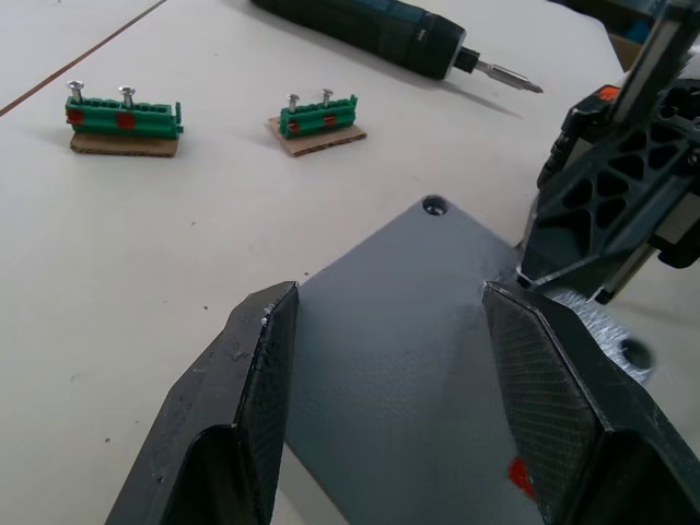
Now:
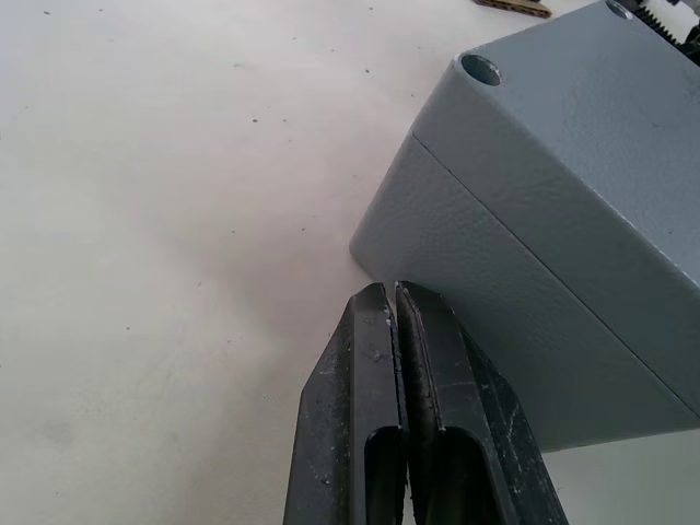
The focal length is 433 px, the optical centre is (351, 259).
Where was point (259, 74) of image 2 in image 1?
[99, 360]
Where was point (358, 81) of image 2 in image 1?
[200, 316]
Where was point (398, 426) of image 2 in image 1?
on the gripper
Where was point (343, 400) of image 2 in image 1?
on the gripper
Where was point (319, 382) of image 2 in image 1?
on the gripper
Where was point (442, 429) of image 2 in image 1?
on the gripper
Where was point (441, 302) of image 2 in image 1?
on the gripper
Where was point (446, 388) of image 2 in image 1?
on the gripper
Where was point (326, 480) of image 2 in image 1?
on the gripper
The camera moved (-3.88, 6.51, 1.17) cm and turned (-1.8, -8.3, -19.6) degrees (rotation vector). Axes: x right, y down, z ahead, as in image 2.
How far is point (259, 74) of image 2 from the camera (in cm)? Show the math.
Match in image 1: (99, 360)
Lens distortion: small
Corrected for the turn = (99, 360) rotated by (1.8, 8.3, 19.6) degrees = (162, 266)
Shift in y = 266 - 74 = 192 px
Pixels from centre = 266 - 259 = 7 px
Depth = (focal length * move down - pixels from centre * move ahead) / shift = (433 * 6.51 - 7 * 1.17) / 192 = (2818.83 - 8.19) / 192 = 2810.64 / 192 = 14.6 cm
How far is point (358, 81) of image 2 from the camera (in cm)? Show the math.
Match in image 1: (200, 316)
Lens distortion: small
Corrected for the turn = (200, 316) rotated by (1.8, 8.3, 19.6) degrees = (259, 259)
Shift in y = 259 - 81 = 178 px
Pixels from centre = 259 - 259 = 0 px
Depth = (focal length * move down - pixels from centre * move ahead) / shift = (433 * 6.51 - 0 * 1.17) / 178 = (2818.83 - 0) / 178 = 2818.83 / 178 = 15.8 cm
